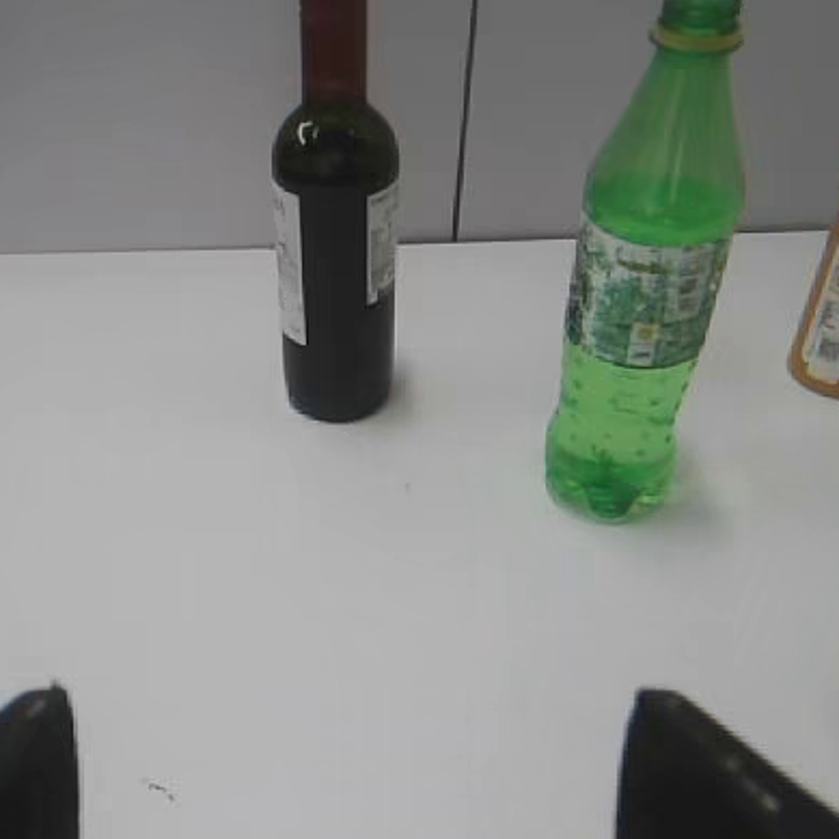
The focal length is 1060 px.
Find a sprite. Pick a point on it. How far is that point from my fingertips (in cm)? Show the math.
Where the fingertips would meet: at (345, 773), depth ≈ 12.0 cm
Sprite: at (633, 283), depth ≈ 41.5 cm
Forward = object depth - fingertip depth = 41.5 - 12.0 = 29.5 cm
Right of the fingertips ≈ 11.8 cm
Down from the fingertips ≈ -11.2 cm
Distance = √(forward² + right² + down²) = √(29.5² + 11.8² + (-11.2)²) = 33.7 cm
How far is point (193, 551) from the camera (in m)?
0.471
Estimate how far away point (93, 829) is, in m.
0.369
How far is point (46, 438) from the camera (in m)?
0.530
